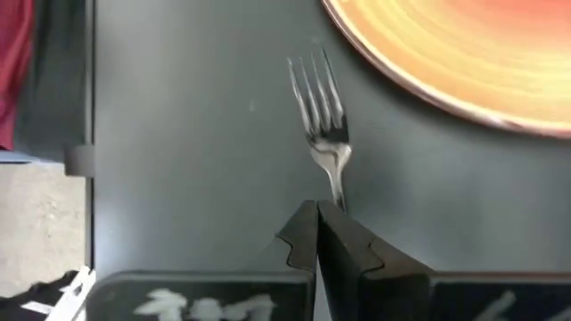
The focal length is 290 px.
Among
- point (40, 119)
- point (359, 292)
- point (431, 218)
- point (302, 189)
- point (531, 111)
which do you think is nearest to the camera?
point (359, 292)

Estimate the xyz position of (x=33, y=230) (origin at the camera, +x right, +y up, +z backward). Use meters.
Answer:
(-1.139, -0.310, -1.287)

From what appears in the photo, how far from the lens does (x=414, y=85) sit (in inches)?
5.38

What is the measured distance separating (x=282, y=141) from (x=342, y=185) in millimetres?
46

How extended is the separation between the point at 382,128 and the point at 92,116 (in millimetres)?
220

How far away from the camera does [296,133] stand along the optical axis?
7.08 inches

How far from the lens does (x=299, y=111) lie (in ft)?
0.588

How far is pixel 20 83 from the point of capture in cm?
49.9

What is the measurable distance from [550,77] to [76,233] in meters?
1.523

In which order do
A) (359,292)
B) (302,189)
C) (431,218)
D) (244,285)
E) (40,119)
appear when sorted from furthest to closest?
(40,119), (302,189), (431,218), (359,292), (244,285)

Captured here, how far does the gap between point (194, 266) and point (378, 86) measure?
0.170m

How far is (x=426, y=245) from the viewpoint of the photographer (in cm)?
15.9

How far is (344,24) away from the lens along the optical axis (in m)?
0.145

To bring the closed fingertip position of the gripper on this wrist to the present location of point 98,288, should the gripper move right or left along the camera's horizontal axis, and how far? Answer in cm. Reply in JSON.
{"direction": "left", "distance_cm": 3.4}

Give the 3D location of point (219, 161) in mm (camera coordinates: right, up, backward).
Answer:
(-46, 0, -196)

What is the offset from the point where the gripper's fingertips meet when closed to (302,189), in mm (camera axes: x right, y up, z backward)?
(0, 1, -70)

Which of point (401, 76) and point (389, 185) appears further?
point (389, 185)

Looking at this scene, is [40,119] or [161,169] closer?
[161,169]

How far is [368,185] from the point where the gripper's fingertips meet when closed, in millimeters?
69

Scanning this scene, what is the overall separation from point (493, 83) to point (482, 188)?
5.4 cm

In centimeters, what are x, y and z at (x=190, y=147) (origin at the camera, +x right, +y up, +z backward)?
(-6.7, 1.0, -20.2)

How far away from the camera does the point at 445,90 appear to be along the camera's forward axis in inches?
5.26

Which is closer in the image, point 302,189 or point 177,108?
point 302,189

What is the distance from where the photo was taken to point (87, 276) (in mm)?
230

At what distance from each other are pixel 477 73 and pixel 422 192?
65 mm

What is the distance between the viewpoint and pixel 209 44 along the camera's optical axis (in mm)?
197

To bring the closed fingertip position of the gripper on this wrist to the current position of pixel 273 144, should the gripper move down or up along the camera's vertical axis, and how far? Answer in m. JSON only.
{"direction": "up", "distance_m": 0.030}
